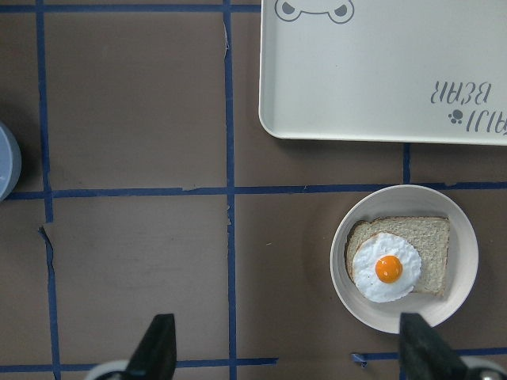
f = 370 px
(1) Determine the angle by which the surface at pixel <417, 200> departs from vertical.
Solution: About 51°.
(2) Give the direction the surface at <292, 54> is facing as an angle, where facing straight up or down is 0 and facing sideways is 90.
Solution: About 0°.
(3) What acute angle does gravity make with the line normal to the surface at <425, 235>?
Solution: About 5°.
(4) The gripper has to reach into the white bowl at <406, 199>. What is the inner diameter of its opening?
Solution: About 7.5 inches.
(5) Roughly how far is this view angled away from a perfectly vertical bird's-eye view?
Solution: About 4°.
